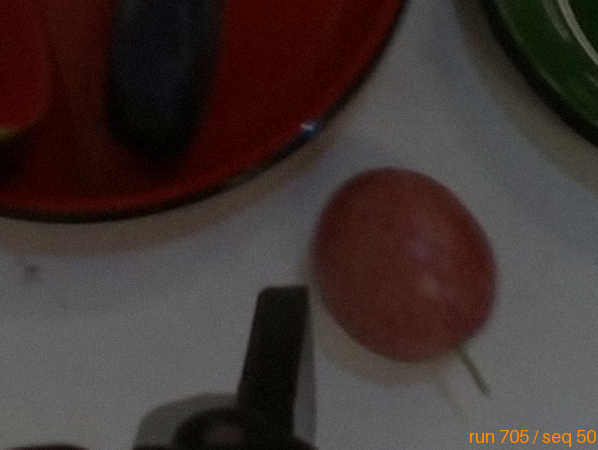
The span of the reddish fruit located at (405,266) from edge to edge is 0.066m.
